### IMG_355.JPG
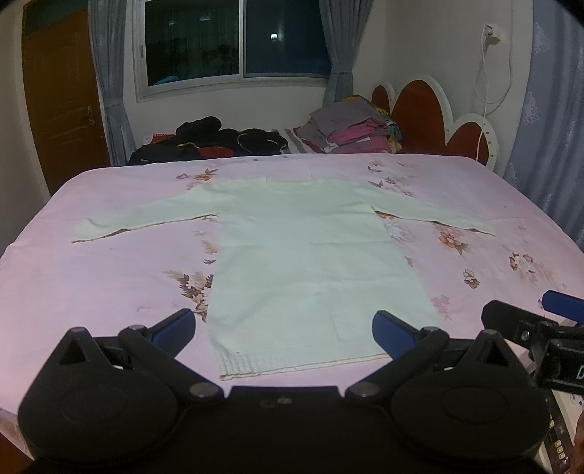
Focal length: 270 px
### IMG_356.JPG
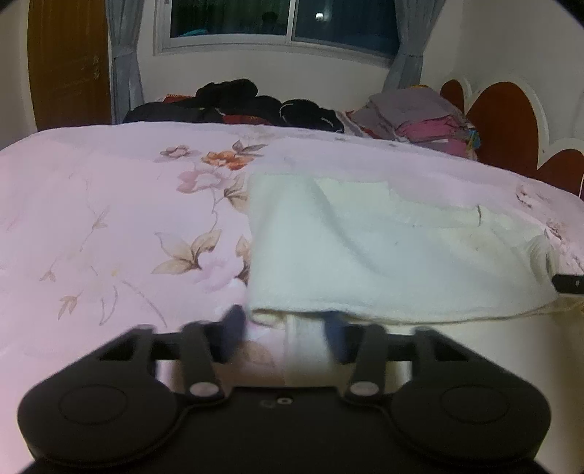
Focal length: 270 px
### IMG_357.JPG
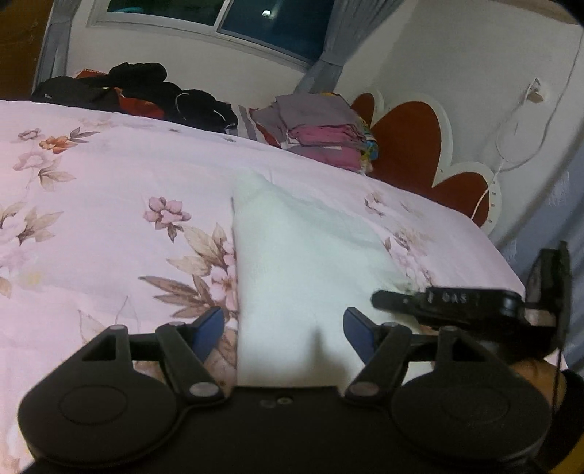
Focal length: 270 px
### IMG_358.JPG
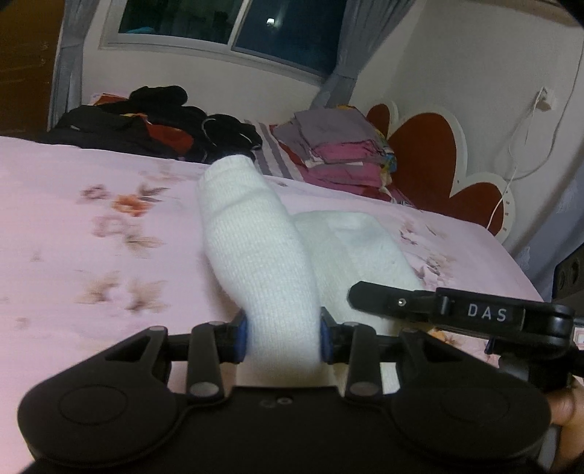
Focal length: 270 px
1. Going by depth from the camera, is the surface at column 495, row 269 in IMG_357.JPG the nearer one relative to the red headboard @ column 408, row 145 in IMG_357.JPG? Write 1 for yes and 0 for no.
1
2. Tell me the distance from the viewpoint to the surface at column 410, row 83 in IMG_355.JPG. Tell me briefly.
It's roughly 1.49 m from the lens.
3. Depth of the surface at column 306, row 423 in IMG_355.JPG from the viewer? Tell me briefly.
Close to 0.05 m.
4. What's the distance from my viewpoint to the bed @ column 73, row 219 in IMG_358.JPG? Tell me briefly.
I'd estimate 0.27 m.
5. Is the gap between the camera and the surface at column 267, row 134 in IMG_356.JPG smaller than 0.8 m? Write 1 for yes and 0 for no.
1
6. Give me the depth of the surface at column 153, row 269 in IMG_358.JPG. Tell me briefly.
Approximately 0.28 m.
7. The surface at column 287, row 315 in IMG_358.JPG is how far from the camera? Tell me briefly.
0.13 m from the camera.
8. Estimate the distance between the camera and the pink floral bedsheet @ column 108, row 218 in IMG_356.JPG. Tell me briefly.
It's 0.20 m away.
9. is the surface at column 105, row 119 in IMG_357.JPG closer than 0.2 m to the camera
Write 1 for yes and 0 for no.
0
